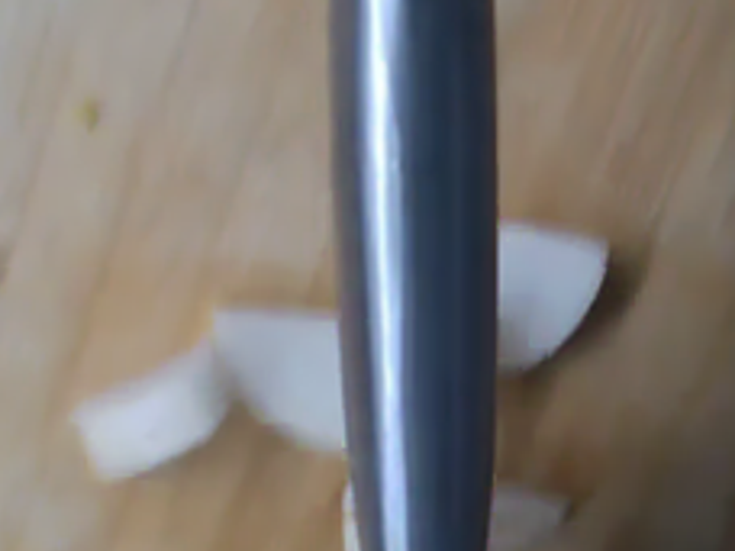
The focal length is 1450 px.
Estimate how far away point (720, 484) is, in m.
0.299
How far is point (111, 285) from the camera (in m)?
0.297
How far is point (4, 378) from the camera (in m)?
0.302
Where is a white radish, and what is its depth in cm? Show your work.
Pixel: (146, 420)
Edge pixels: (88, 451), (227, 383)
Apparent span = sqrt((227 - 88)^2 + (451 - 383)^2) = 155 px
Physical span: about 3.1 cm
Distance from the camera = focal length * physical span / apparent span = 1450 * 3.1 / 155 = 29.0 cm
